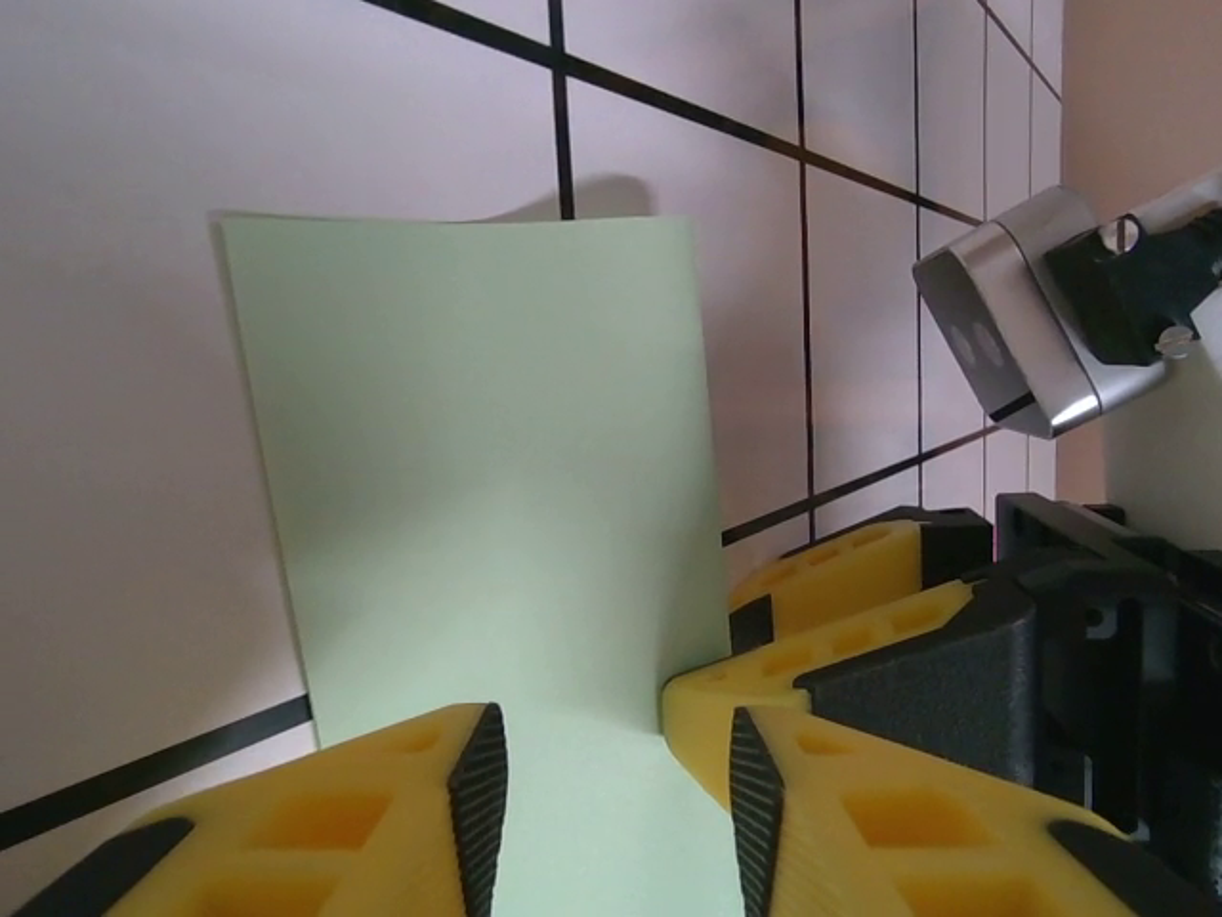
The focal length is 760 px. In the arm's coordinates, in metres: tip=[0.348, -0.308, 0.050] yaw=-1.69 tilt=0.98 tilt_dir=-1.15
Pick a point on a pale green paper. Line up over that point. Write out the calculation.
Pale green paper: at (482, 396)
Where the gripper would land: (418, 678)
Gap right in the image ≈ 0.012 m
Gap up in the image ≈ 0.045 m
Image right, in the arm's axes = (cos(yaw), sin(yaw)) = (cos(-1.69), sin(-1.69)) = (-0.119, -0.993)
Image up, in the arm's axes = (-sin(yaw), cos(yaw)) = (0.993, -0.119)
Move = gap right × image right + gap up × image up = 0.012 × (-0.119, -0.993) + 0.045 × (0.993, -0.119) = (0.043, -0.017) m
New position = tip + move = (0.348, -0.308) + (0.043, -0.017) = (0.391, -0.325) m
Length of the move = √(0.043² + (-0.017)²) = 0.046 m
Lined up before moving (within 0.02 m)? 0.046 ≥ 0.02, so no
